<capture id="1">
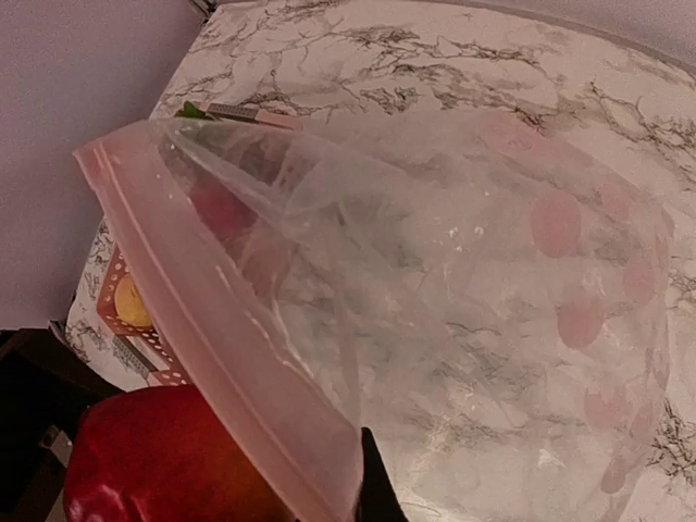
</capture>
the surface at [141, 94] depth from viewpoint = 61.1 cm
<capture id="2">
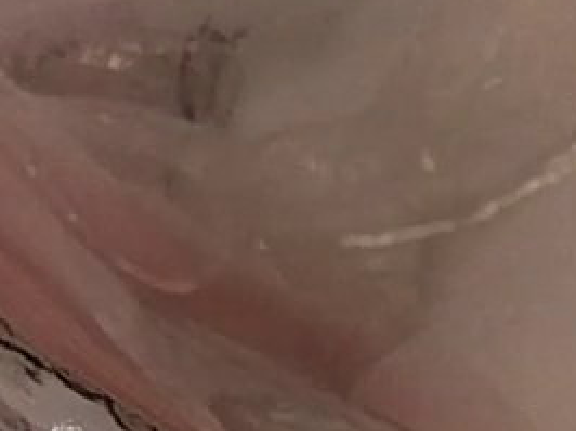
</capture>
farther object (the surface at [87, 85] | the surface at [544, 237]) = the surface at [544, 237]
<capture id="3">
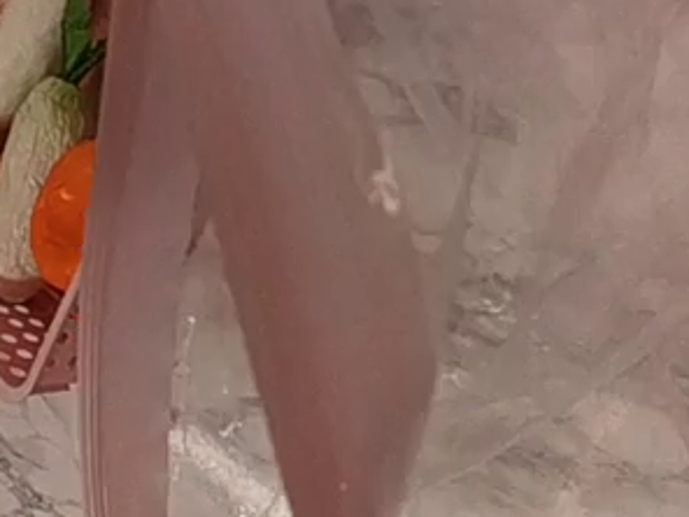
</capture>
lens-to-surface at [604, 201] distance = 31.2 cm
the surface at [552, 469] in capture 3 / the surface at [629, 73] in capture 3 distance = 17.1 cm
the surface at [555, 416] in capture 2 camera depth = 13.4 cm
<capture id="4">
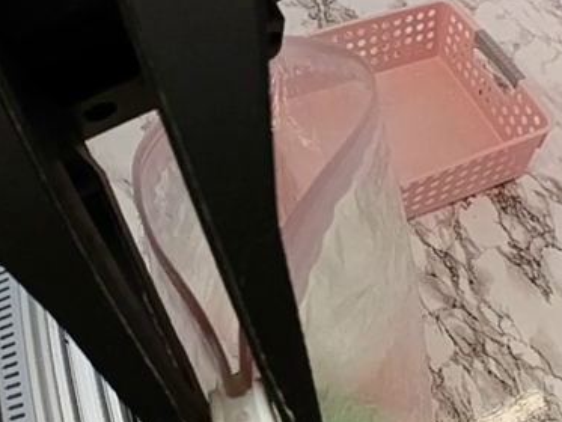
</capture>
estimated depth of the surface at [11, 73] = 5.8 cm
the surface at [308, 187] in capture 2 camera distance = 9.7 cm
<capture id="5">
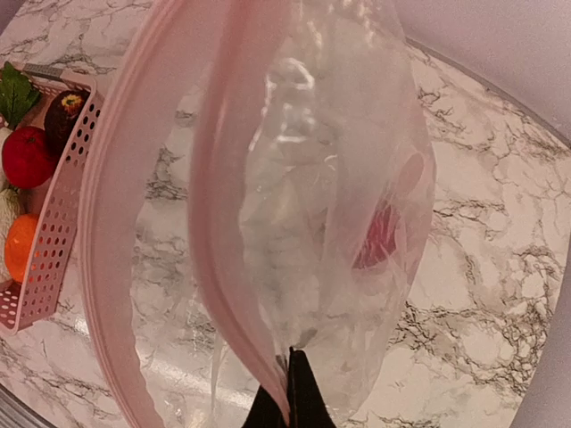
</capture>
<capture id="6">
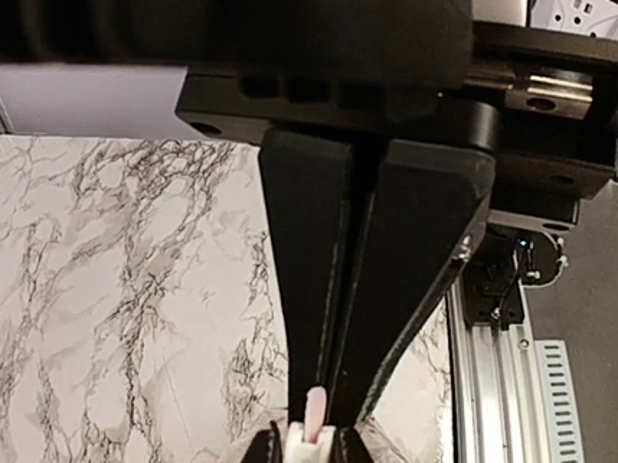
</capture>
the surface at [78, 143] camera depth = 68.1 cm
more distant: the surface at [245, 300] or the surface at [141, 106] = the surface at [141, 106]
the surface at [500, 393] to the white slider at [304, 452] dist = 42.7 cm
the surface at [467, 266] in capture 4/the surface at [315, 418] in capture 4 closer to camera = the surface at [315, 418] in capture 4
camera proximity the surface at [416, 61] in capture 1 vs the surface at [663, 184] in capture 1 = the surface at [663, 184] in capture 1
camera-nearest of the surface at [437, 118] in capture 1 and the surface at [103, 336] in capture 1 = the surface at [437, 118] in capture 1
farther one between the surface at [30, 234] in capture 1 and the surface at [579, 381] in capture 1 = the surface at [30, 234] in capture 1
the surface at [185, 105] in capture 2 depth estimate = 8.7 cm
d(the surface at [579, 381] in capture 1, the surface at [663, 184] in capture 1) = 19.8 cm
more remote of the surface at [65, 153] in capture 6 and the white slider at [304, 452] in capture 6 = the surface at [65, 153] in capture 6
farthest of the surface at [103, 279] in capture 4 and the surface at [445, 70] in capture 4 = the surface at [445, 70] in capture 4
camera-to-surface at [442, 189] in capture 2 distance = 10.2 cm
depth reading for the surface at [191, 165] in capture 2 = 9.1 cm
